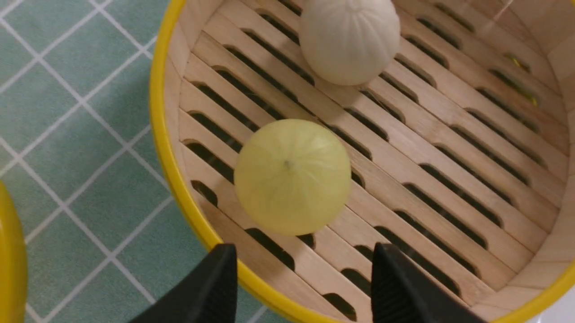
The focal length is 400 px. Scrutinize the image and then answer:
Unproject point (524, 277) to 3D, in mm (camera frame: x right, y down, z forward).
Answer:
(110, 52, 191)

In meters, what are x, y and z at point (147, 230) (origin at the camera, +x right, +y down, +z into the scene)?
(-0.079, 0.035, 0.224)

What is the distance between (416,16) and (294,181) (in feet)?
0.430

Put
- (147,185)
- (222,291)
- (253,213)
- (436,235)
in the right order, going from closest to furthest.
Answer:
(222,291)
(253,213)
(436,235)
(147,185)

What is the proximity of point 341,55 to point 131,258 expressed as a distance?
15.2 centimetres

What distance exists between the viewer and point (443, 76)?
0.728 feet

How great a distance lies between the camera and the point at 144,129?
9.36 inches

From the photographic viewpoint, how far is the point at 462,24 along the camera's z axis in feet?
0.766

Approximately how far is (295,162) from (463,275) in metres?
0.100

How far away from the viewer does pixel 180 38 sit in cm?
19.5

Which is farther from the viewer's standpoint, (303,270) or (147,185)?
(147,185)

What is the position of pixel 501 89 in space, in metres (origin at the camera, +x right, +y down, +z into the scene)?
(0.114, -0.042, 0.221)

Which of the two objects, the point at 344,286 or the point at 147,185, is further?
the point at 147,185

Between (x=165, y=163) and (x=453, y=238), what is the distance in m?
0.140

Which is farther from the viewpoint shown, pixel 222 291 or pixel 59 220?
pixel 59 220

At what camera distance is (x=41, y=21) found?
0.832 ft

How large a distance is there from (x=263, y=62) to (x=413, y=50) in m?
0.084

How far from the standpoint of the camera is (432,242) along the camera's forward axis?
200 millimetres

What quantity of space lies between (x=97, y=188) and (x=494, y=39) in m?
0.237

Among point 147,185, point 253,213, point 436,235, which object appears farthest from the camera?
point 147,185

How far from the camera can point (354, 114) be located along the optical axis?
0.219 meters

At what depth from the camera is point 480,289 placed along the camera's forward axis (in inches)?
7.59

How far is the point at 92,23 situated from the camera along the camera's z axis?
0.255 m
